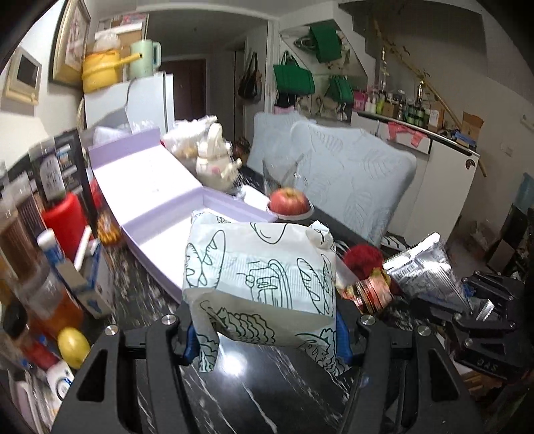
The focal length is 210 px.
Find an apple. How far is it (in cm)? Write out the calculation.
Location: (288, 201)
Opposite edges: (270, 201), (308, 201)
Size in pixels = 308 − 270 = 38 px
Physical size ≈ 7.6 cm
Depth = focal length × physical size / size in pixels = 210 × 7.6 / 38 = 42.0 cm
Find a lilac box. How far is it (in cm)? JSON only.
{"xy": [151, 193], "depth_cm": 40.2}
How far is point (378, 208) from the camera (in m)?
0.491
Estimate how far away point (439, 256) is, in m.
0.128
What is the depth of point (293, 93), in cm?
177.9
